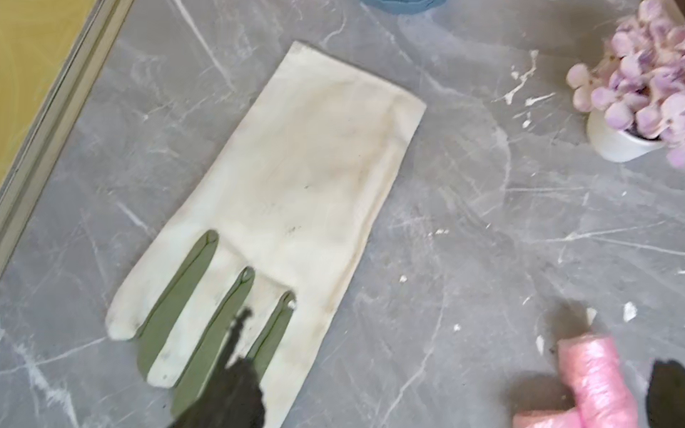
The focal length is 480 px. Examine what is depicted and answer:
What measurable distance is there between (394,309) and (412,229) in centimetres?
5.6

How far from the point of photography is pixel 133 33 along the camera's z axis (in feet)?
1.47

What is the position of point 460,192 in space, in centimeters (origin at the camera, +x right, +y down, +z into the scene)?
(9.5, -1.6, 37.4)

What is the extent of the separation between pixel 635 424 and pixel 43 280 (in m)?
0.41

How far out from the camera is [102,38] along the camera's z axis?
453 mm

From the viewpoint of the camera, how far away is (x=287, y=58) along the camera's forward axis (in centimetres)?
41.7

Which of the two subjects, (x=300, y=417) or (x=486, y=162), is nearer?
(x=300, y=417)

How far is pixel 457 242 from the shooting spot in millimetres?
364

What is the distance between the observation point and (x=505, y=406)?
334 millimetres

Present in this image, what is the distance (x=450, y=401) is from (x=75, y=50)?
436mm

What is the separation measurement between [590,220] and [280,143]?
252 millimetres

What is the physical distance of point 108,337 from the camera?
0.38m

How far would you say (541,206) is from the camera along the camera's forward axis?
14.24 inches

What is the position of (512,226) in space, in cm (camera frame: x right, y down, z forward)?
(13.3, 1.0, 36.1)

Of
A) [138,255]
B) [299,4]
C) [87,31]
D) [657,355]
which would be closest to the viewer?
[657,355]

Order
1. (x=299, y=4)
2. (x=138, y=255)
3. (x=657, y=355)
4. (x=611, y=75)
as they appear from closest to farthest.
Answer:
(x=611, y=75) < (x=657, y=355) < (x=138, y=255) < (x=299, y=4)

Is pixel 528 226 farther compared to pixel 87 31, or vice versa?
pixel 87 31

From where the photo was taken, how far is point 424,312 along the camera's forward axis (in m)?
0.36

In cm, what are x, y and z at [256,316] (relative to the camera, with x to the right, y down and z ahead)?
(-5.2, 6.0, 36.1)

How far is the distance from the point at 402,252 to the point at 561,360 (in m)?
0.13

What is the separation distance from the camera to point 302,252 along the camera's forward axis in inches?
14.51

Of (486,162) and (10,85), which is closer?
(486,162)

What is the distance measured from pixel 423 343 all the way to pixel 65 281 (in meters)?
0.25
